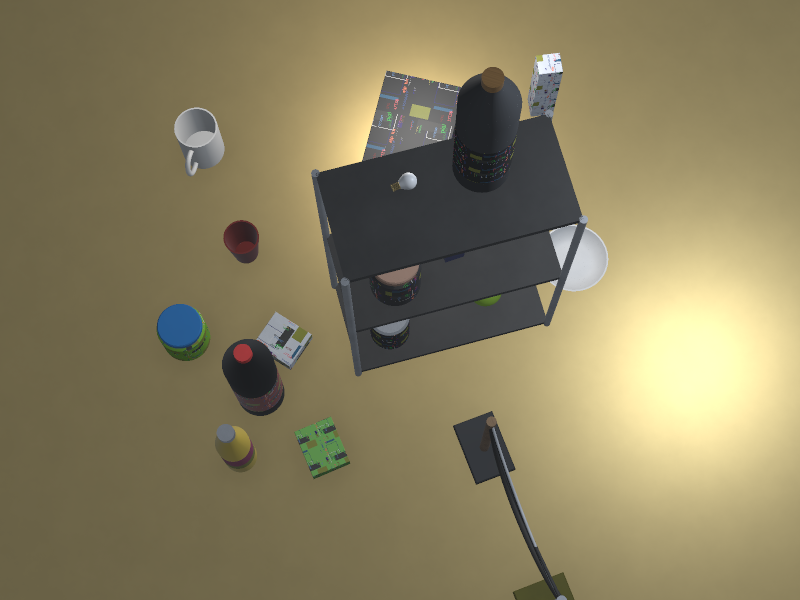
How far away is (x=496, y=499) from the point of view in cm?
260.5

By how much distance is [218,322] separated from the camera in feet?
8.860

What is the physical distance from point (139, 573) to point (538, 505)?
73.2 centimetres

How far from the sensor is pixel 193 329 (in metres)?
2.593

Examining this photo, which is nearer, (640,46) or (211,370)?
(211,370)

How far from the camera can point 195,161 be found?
2.752 m

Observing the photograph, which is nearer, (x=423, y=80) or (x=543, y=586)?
(x=543, y=586)

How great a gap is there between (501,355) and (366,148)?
1.549ft

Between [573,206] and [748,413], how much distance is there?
73.1cm

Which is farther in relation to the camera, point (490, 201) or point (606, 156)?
point (606, 156)

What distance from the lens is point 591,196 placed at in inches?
108.93

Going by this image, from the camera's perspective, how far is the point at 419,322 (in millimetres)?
2686

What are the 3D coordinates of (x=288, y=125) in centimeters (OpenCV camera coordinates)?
(-22.0, -34.4, 281.1)

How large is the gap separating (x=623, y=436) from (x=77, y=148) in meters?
1.193

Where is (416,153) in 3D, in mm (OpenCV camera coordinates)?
(25, -222, 2160)

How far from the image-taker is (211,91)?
2.833m

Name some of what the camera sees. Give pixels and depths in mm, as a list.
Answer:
- bottle (486, 130): 1917 mm
- cup (242, 240): 2735 mm

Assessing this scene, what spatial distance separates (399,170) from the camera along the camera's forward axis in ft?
7.062
